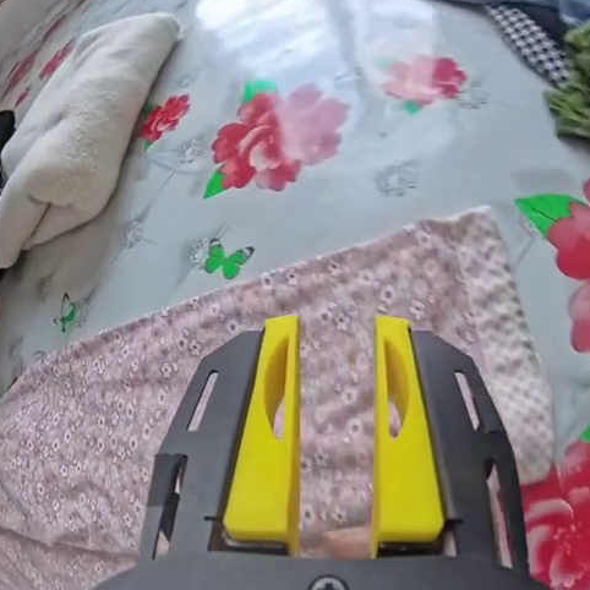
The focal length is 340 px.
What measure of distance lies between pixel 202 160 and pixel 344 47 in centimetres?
21.9

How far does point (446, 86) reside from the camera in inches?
11.60

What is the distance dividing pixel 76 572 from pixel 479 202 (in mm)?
639

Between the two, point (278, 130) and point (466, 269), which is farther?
point (278, 130)

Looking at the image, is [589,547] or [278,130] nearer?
[589,547]

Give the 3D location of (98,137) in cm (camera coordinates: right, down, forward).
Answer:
(-24.3, -19.6, 36.5)

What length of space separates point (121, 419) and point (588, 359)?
43.7 cm

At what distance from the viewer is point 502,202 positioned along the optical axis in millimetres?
250

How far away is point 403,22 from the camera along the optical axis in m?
0.336

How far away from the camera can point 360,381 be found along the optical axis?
256mm

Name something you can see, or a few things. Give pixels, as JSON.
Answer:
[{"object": "pants", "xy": [107, 426]}]

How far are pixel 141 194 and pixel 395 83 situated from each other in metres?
0.325

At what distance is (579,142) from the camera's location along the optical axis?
0.233 meters

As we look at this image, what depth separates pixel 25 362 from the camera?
17.32 inches

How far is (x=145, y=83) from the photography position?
1.394 ft

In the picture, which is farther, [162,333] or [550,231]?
[162,333]

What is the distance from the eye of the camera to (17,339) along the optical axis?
1.522ft

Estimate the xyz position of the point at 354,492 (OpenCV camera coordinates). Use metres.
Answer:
(0.044, 0.151, 0.233)
